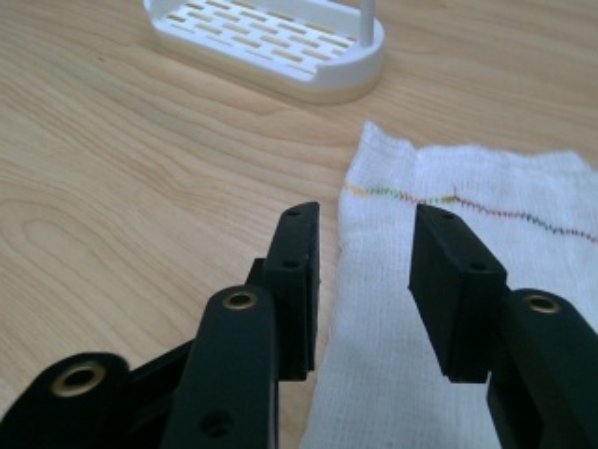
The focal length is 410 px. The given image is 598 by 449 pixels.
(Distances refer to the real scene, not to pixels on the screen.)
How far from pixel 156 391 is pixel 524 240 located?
152mm

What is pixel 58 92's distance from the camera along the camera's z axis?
0.26 meters

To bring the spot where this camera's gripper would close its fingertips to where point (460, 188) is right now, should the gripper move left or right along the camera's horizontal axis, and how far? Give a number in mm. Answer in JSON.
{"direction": "right", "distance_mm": 56}

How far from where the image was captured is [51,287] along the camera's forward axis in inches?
6.97

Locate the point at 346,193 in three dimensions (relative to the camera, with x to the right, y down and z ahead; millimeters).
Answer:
(22, -14, 185)

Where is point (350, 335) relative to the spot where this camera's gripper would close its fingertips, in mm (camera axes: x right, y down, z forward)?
(1, 35, 38)

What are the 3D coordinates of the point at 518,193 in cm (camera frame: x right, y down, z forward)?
(10.0, -1.4, 17.7)

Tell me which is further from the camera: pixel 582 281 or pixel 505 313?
pixel 582 281

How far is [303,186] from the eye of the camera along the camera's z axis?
19.6 centimetres

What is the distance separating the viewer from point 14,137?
0.786ft

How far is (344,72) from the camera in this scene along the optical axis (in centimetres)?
21.6

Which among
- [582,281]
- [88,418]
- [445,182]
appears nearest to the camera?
[88,418]

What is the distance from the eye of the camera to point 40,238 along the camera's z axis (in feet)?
0.63

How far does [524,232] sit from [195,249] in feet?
0.46

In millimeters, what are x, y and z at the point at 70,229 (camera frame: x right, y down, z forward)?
(-104, 2, 195)

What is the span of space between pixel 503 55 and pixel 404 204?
0.483 ft

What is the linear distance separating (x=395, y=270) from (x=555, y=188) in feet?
0.29

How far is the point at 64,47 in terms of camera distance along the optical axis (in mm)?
295

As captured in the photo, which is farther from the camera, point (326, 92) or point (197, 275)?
point (326, 92)

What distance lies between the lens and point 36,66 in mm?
282

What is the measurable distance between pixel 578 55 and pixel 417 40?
0.10 meters

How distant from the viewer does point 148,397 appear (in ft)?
0.22

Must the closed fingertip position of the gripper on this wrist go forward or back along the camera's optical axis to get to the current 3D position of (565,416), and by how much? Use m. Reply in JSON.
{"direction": "back", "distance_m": 0.064}

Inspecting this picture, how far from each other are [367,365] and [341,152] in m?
0.11

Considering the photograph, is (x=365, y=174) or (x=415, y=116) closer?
(x=365, y=174)

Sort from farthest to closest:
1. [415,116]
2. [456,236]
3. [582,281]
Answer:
[415,116]
[582,281]
[456,236]

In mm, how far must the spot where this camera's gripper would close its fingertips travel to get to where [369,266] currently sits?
55
